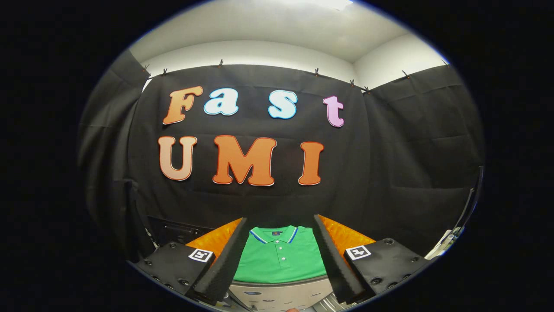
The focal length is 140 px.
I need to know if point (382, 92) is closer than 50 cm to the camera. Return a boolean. False
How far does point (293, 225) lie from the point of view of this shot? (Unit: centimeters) Looks like 84.8 cm.
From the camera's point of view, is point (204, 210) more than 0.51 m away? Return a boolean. True
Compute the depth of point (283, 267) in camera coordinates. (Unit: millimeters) 296 mm or so.
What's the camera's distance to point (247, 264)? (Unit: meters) About 0.295 m from the camera.
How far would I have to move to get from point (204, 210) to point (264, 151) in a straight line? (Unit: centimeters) roughly 56.3 cm
